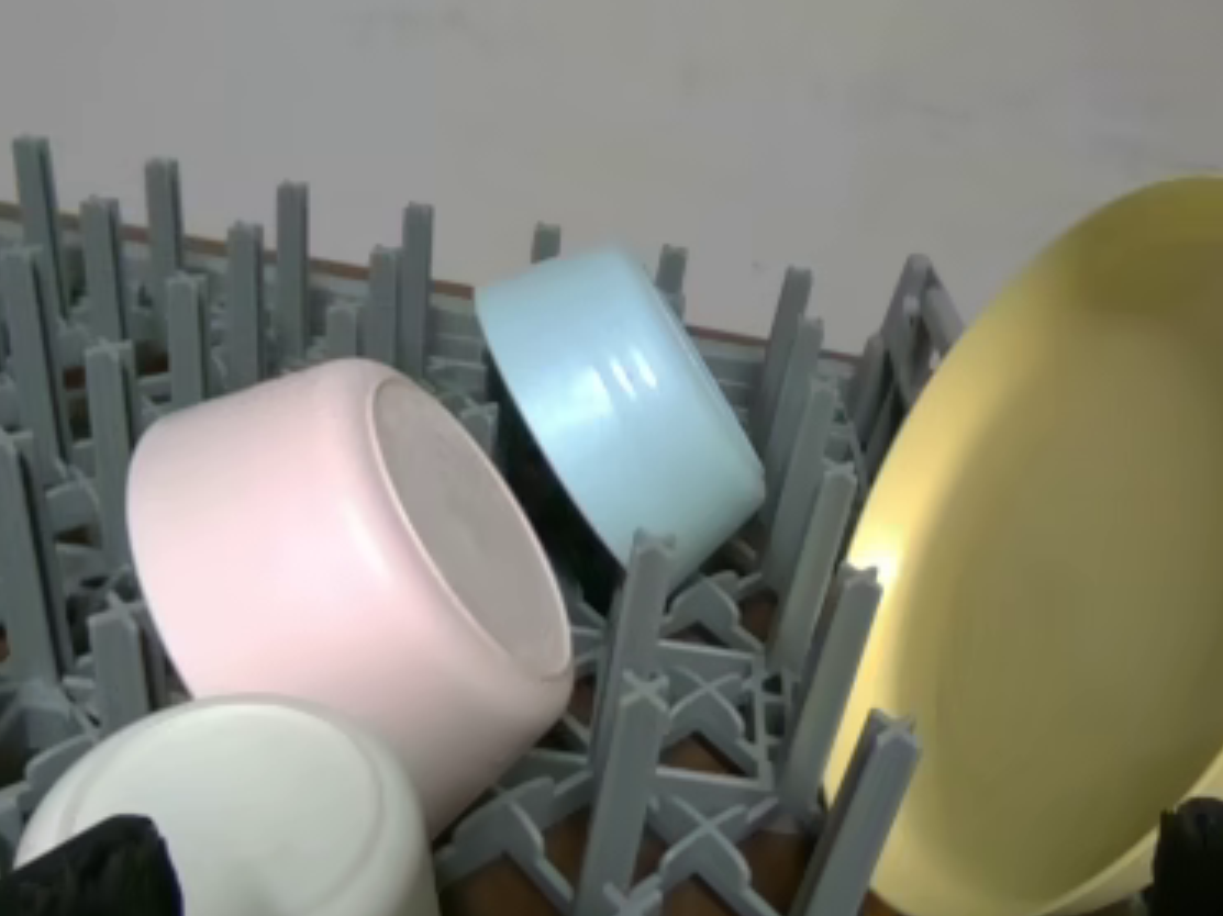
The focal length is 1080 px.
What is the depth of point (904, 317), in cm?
45.6
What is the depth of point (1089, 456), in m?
0.283
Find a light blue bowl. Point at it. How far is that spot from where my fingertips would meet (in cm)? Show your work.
Where the fingertips would meet: at (645, 864), depth ≈ 9.5 cm
Light blue bowl: at (627, 416), depth ≈ 30.6 cm
Ahead = object depth − fingertip depth = 30.6 − 9.5 = 21.1 cm
Right of the fingertips ≈ -0.7 cm
Down from the fingertips ≈ -5.3 cm
Total distance = √(ahead² + right² + down²) = √(21.1² + (-0.7)² + (-5.3)²) = 21.8 cm
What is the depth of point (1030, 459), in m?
0.310
